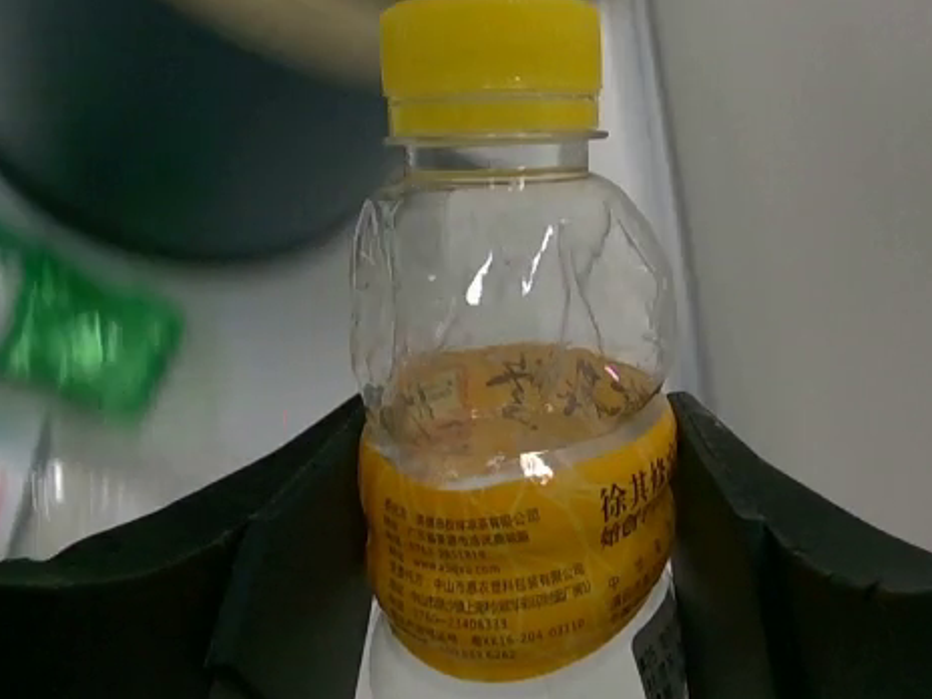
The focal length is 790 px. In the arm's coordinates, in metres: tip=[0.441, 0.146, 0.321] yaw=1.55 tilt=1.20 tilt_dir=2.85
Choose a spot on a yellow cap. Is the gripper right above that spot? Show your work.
Yellow cap: at (481, 63)
Going straight down, the gripper lands at: (527, 408)
Gap right in the image ≈ -0.039 m
Gap up in the image ≈ 0.035 m
Image right, in the arm's axes = (cos(yaw), sin(yaw)) = (cos(1.55), sin(1.55)) = (0.021, 1.000)
Image up, in the arm's axes = (-sin(yaw), cos(yaw)) = (-1.000, 0.021)
Move = gap right · image right + gap up · image up = -0.039 · (0.021, 1.000) + 0.035 · (-1.000, 0.021) = (-0.036, -0.038) m
New position = tip + move = (0.441, 0.146) + (-0.036, -0.038) = (0.405, 0.108) m
Length of the move = √((-0.036)² + (-0.038)²) = 0.052 m
Lined up (within 0.02 m)? 0.052 ≥ 0.02, so no
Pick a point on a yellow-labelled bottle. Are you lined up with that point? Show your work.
Yellow-labelled bottle: at (515, 298)
Going straight down, the gripper lands at: (527, 408)
Gap right in the image ≈ -0.027 m
Gap up in the image ≈ 0.008 m
Image right, in the arm's axes = (cos(yaw), sin(yaw)) = (cos(1.55), sin(1.55)) = (0.021, 1.000)
Image up, in the arm's axes = (-sin(yaw), cos(yaw)) = (-1.000, 0.021)
Move = gap right · image right + gap up · image up = -0.027 · (0.021, 1.000) + 0.008 · (-1.000, 0.021) = (-0.009, -0.027) m
New position = tip + move = (0.441, 0.146) + (-0.009, -0.027) = (0.432, 0.119) m
Length of the move = √((-0.009)² + (-0.027)²) = 0.028 m
Lined up (within 0.02 m)? 0.028 ≥ 0.02, so no
